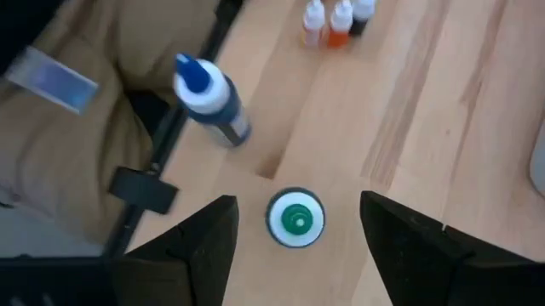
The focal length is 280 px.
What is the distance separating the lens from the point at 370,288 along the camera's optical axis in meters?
0.22

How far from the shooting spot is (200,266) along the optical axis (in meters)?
0.07

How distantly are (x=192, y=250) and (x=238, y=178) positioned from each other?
17.6 cm

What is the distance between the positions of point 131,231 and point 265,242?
11.4 centimetres

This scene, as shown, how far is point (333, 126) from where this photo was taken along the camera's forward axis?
243mm

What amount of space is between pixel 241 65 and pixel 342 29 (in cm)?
9.4

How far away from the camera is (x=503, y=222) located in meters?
0.22

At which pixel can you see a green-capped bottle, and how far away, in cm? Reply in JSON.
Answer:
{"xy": [296, 218], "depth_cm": 13.3}

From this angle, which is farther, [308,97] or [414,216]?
[308,97]

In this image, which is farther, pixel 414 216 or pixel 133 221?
pixel 133 221

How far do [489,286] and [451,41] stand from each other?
0.884 feet

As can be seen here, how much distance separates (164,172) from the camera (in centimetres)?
24.2

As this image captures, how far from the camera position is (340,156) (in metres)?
0.24

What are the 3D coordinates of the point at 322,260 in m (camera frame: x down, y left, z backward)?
(0.086, -0.039, -0.225)

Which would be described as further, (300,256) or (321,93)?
(321,93)

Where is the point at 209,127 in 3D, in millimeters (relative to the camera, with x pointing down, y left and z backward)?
(-18, 42, -180)

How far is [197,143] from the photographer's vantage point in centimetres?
24.6

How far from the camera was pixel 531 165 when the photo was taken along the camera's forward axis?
0.23 meters
